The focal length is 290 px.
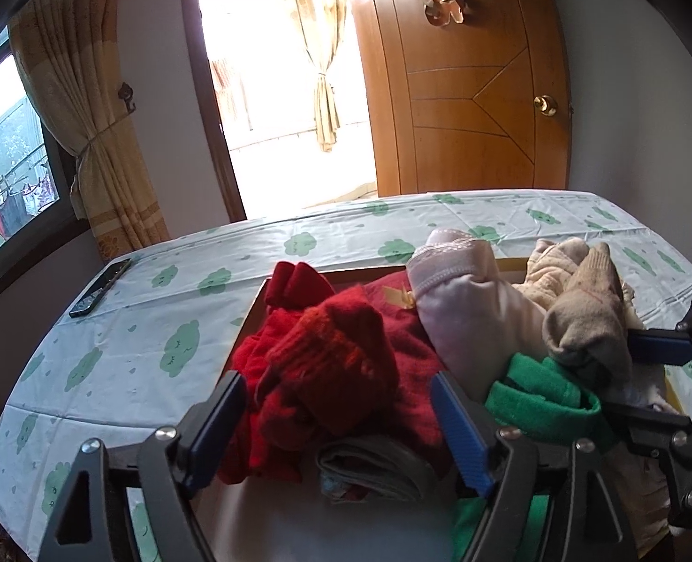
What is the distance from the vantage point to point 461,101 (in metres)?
0.810

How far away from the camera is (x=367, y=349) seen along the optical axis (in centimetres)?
10.6

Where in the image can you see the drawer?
[252,317]

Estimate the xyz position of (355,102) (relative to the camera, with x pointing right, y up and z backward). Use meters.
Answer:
(0.106, 1.744, -2.415)

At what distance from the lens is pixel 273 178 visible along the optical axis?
2.391m

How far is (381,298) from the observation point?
7.27 inches

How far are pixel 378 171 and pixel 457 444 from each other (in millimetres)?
1487

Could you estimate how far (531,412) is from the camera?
0.091 metres

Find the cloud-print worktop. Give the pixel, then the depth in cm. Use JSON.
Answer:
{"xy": [158, 317], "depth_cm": 27.6}

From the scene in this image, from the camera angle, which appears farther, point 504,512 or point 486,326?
point 486,326

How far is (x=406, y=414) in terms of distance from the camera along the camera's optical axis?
4.41 inches

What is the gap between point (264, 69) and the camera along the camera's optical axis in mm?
1924

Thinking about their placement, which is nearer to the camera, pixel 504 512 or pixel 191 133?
pixel 504 512

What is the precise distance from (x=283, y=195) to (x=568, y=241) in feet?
8.338

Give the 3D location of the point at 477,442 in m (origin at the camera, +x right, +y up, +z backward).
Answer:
(0.039, -0.047, -0.068)

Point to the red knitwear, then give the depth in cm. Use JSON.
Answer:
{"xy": [331, 368], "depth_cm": 10.0}

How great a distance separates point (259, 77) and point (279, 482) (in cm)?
271.4

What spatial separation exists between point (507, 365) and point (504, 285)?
4.3 cm

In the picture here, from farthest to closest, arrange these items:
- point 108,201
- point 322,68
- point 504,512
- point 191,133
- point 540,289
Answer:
point 322,68
point 191,133
point 108,201
point 540,289
point 504,512

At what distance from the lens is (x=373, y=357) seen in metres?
0.106
